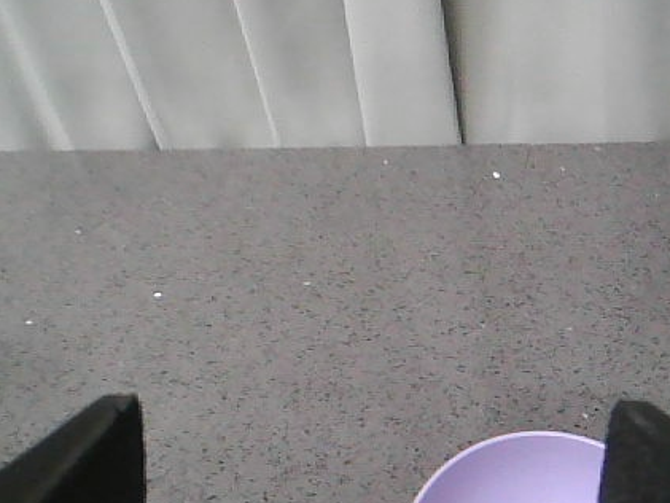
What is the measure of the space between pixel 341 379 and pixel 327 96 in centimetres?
32.0

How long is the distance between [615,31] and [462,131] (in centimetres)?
16.1

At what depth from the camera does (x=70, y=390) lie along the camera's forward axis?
59.1 cm

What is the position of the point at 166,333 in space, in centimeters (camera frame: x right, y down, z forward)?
(-12.9, 6.3, 61.8)

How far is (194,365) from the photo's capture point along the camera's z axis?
0.584 meters

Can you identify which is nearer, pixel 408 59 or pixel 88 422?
pixel 88 422

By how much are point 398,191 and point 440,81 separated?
10.4 centimetres

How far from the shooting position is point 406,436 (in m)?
0.491

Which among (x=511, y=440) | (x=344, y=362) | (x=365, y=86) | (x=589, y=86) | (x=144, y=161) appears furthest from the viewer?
(x=144, y=161)

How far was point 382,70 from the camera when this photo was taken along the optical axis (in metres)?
0.712

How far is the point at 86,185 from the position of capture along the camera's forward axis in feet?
2.707

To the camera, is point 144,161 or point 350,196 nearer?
point 350,196

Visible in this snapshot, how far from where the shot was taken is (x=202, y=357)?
588 millimetres

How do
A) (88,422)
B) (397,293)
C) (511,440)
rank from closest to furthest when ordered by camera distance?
(88,422) → (511,440) → (397,293)

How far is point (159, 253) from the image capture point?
0.703 metres

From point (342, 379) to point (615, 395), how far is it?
0.584ft

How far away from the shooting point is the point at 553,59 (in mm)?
677

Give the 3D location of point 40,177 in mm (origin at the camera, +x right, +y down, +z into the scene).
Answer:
(-308, -78, 857)

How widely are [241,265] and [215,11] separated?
0.249 metres

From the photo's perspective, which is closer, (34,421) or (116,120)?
(34,421)

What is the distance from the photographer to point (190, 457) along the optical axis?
51.7 centimetres

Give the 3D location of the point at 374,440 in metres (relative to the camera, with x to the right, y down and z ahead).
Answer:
(0.025, 0.118, 0.494)

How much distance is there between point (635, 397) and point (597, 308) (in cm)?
8.3
